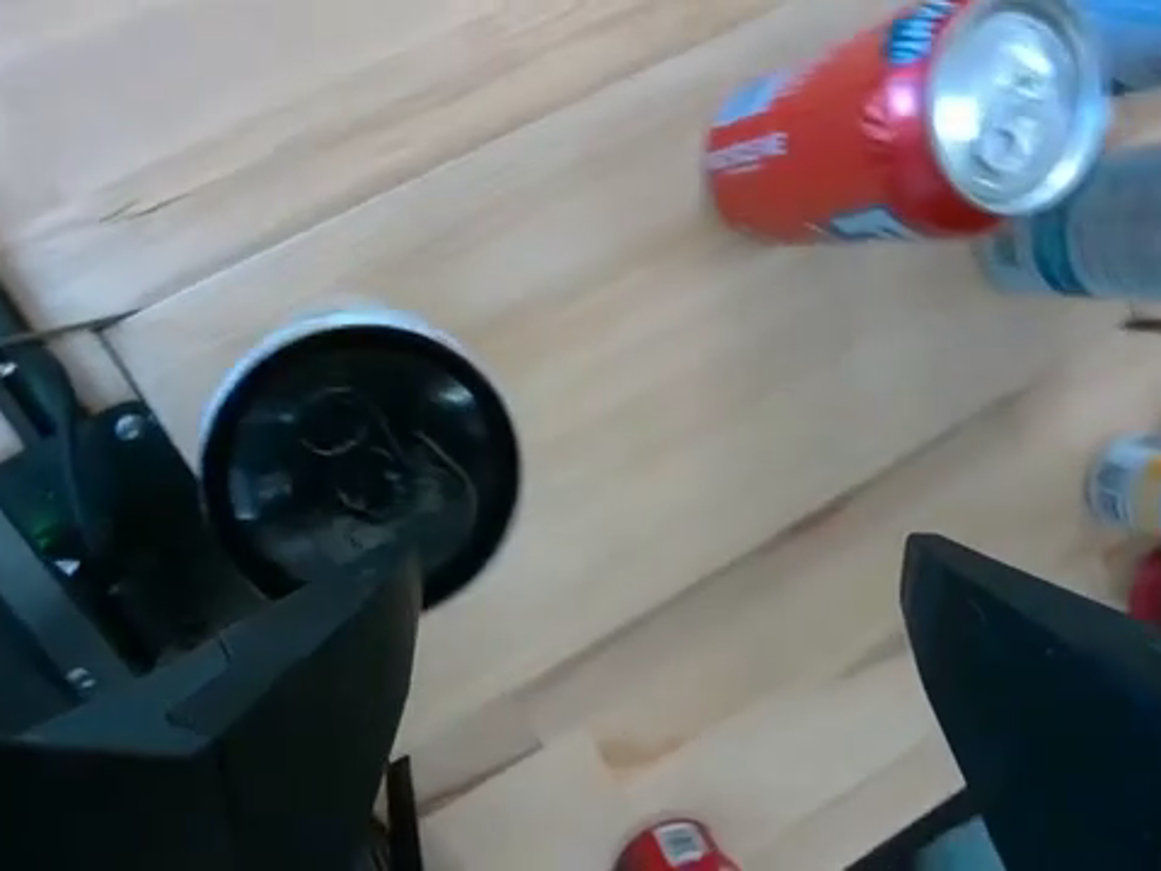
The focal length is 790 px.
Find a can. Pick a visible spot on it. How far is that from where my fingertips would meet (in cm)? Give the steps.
Where the fingertips would meet: pixel (661, 579), depth: about 11.0 cm
Can: pixel (925, 134), depth: about 19.6 cm
Forward = object depth - fingertip depth = 19.6 - 11.0 = 8.6 cm
Right of the fingertips: about 7.5 cm
Down from the fingertips: about -9.7 cm
Total distance = sqrt(forward^2 + right^2 + down^2) = sqrt(8.6^2 + 7.5^2 + (-9.7)^2) = 15.0 cm
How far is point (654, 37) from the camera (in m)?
0.33
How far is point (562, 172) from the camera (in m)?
0.29
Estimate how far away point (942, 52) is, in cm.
19.2
